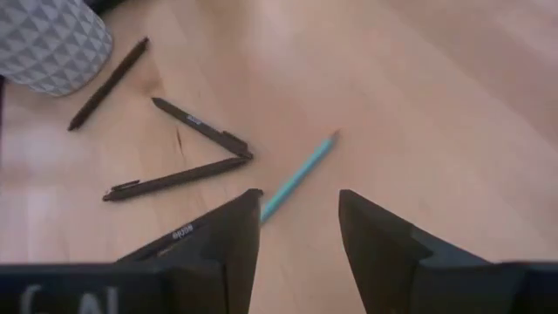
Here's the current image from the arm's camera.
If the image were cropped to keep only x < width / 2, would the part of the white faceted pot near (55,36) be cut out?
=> No.
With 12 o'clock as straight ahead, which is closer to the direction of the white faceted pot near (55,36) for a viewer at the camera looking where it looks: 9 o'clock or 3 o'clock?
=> 9 o'clock.
